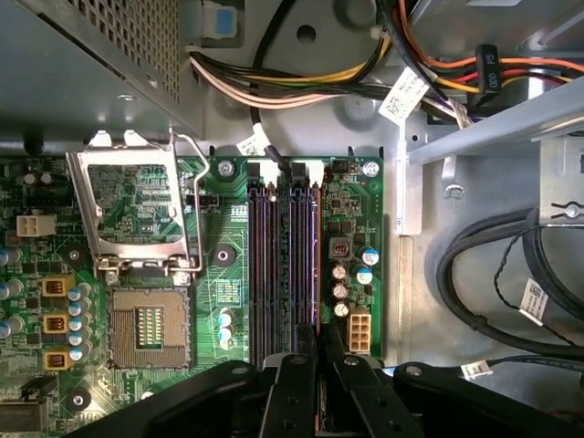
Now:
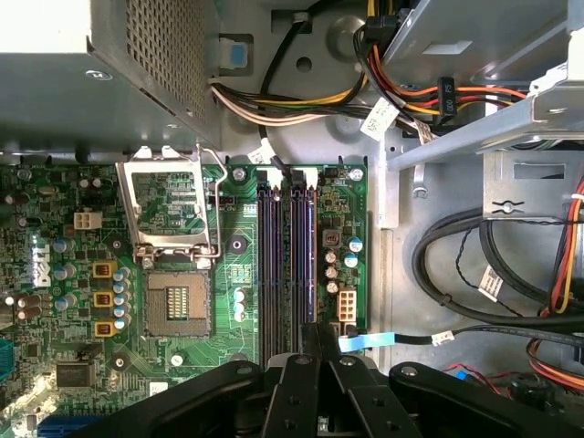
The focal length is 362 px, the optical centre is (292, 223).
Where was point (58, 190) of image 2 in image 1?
[1, 187]
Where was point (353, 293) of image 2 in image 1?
[367, 316]
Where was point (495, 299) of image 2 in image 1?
[540, 323]
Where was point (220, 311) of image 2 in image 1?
[202, 337]
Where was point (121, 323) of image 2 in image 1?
[78, 353]
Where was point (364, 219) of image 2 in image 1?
[380, 224]
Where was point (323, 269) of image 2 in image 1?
[329, 286]
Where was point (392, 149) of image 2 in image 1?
[415, 138]
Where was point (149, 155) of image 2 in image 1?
[108, 143]
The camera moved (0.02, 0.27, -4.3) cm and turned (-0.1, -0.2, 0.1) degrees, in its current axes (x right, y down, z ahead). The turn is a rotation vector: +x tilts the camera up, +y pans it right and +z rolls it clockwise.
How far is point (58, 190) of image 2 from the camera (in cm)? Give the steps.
Match in image 1: (1, 187)
Lens distortion: small
With the camera's turn undone = (1, 187) rotated by (0.1, 0.2, -0.1) degrees = (3, 187)
Parallax in x = 3 − 58 = -55 px
Pixels from centre = 3 − 292 = -289 px
Depth = (focal length × move right − pixels from centre × move ahead) ÷ parallax = (362 × 0.02 − (-289) × (-4.3)) ÷ (-55) = (7.24 − 1242.7) ÷ (-55) = -1235.46 ÷ (-55) = 22.5 cm
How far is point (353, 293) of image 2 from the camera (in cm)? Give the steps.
Match in image 1: (367, 316)
Lens distortion: small
With the camera's turn undone = (367, 316) rotated by (0.1, 0.2, -0.1) degrees = (368, 315)
Parallax in y = 315 − 293 = 22 px
Pixels from centre = 315 − 223 = 92 px
Depth = (focal length × move down − pixels from centre × move ahead) ÷ parallax = (362 × 0.27 − 92 × (-4.3)) ÷ 22 = (97.74 − (-395.6)) ÷ 22 = 493.34 ÷ 22 = 22.4 cm
